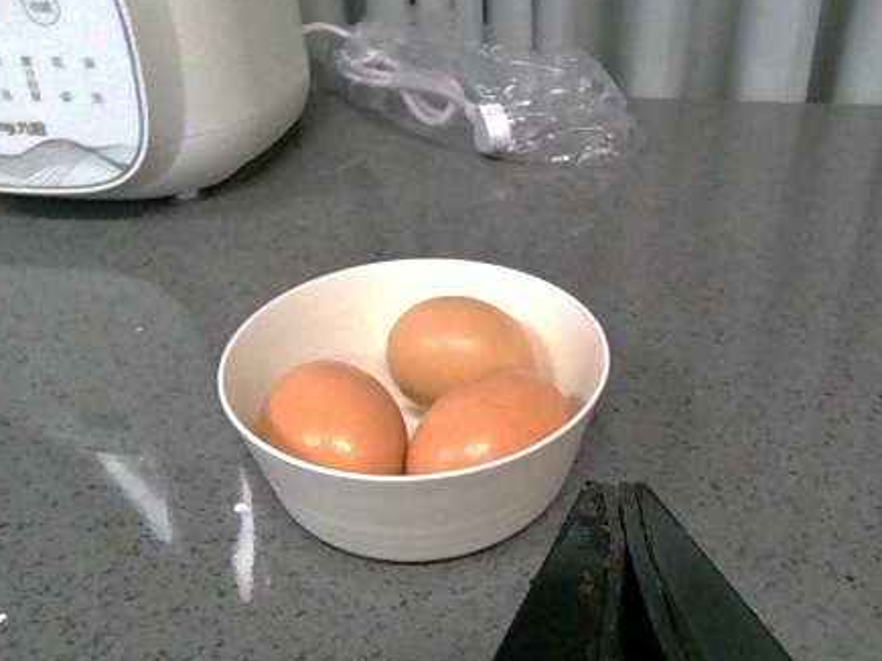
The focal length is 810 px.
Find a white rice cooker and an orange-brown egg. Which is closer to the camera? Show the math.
White rice cooker: at (90, 11), depth ≈ 36.2 cm
Orange-brown egg: at (329, 414), depth ≈ 23.0 cm
Compare the depths: 23.0 < 36.2
Answer: orange-brown egg
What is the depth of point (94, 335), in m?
0.340
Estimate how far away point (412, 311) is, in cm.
27.7
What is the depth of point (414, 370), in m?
0.268
